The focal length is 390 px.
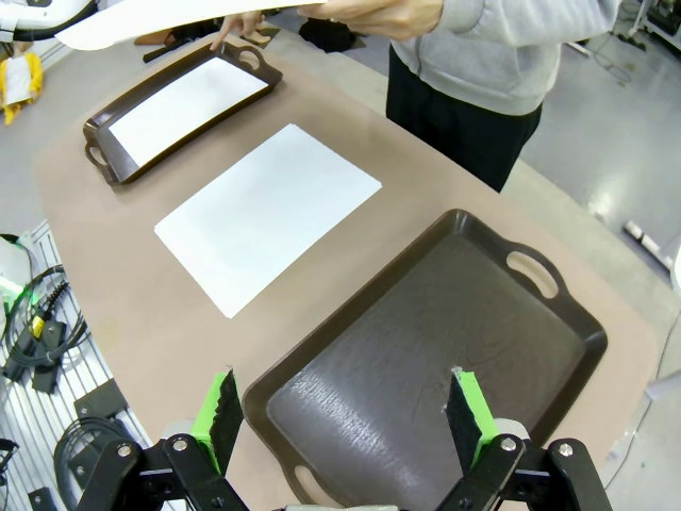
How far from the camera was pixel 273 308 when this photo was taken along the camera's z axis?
48.7 centimetres

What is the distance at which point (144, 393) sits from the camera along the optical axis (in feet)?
1.443

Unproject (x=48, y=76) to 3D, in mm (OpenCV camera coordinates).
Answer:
(-2859, -1852, 2616)

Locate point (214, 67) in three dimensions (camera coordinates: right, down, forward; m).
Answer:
(-0.285, -0.445, 0.753)

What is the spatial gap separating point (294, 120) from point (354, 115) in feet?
0.355

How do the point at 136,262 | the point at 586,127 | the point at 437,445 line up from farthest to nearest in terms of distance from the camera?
the point at 586,127 → the point at 136,262 → the point at 437,445

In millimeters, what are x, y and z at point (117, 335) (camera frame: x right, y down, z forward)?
(-319, 100, 479)

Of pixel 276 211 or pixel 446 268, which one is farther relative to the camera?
pixel 276 211

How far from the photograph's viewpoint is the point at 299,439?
1.330 feet

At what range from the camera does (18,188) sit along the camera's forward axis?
6.266 feet

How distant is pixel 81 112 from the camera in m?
2.211

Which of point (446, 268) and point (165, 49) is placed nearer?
point (446, 268)

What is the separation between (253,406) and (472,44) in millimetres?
611

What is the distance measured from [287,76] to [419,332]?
577mm

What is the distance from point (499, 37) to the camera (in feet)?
1.230

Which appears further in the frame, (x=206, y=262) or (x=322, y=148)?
(x=322, y=148)

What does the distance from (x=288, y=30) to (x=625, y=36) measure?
331.9 cm

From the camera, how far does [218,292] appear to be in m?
0.502

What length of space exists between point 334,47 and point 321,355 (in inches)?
93.85

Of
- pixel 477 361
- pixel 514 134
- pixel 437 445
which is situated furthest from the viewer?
pixel 514 134

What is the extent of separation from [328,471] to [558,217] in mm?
1690

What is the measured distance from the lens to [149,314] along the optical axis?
492 mm

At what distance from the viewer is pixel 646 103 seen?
2.090 metres
